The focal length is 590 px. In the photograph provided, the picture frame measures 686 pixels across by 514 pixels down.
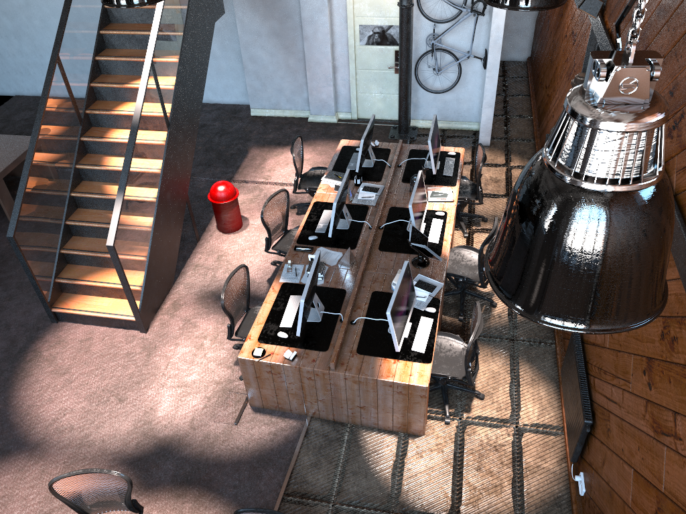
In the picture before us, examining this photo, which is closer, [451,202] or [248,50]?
[451,202]

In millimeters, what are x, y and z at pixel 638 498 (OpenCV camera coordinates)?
(1773, 1455, 3569)

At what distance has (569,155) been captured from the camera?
4.15 feet

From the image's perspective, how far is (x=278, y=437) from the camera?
561cm

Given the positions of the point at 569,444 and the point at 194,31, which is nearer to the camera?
the point at 569,444

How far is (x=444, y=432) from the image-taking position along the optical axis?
5.58 meters

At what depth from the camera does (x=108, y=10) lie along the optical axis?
7.40m

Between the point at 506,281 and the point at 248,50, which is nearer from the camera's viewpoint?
the point at 506,281

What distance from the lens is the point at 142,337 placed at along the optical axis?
263 inches

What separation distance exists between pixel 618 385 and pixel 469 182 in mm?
4214

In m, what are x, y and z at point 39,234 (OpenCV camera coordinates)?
(-3.35, -0.25, 6.56)

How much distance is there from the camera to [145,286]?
6.68 metres

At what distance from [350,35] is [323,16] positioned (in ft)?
1.72

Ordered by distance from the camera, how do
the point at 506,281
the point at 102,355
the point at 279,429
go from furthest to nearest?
the point at 102,355 → the point at 279,429 → the point at 506,281

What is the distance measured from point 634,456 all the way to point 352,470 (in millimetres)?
2464

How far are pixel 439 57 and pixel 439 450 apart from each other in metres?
6.35

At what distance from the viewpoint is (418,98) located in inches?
389

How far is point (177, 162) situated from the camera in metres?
7.17

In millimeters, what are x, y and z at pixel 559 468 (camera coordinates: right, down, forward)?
(1906, 1865, 5226)

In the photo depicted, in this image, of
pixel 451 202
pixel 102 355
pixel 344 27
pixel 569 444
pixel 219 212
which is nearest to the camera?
pixel 569 444

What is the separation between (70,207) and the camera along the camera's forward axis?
704 cm

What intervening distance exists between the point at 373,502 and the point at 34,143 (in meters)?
5.01

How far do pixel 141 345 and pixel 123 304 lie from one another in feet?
1.89
